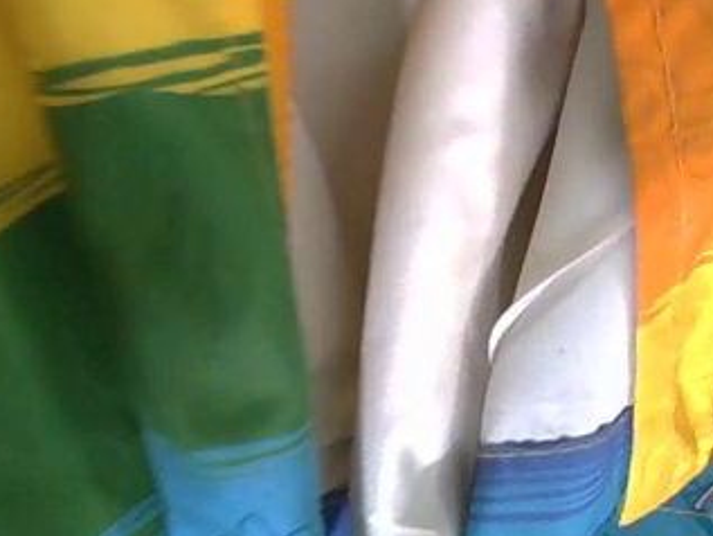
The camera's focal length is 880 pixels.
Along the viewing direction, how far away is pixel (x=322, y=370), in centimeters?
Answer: 14.0 centimeters
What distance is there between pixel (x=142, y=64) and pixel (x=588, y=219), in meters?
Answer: 0.063 meters
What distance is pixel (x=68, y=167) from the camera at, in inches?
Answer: 4.4 inches
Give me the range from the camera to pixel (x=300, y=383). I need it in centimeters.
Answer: 11.8 centimeters
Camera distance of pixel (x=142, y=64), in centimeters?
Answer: 10.6 centimeters
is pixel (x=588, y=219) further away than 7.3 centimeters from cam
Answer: yep
